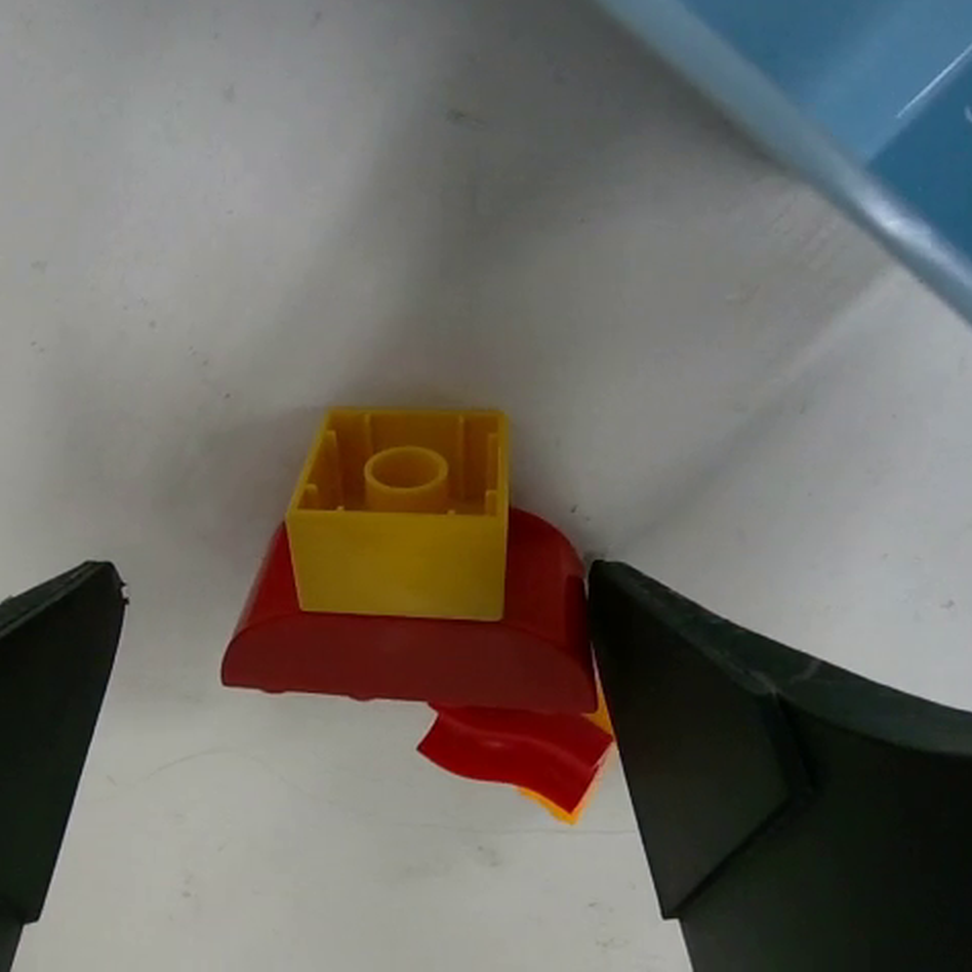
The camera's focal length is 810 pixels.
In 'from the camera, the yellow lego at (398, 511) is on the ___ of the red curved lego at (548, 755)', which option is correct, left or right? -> Left
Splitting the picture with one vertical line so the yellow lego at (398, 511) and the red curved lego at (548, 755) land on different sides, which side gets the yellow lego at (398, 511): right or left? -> Left
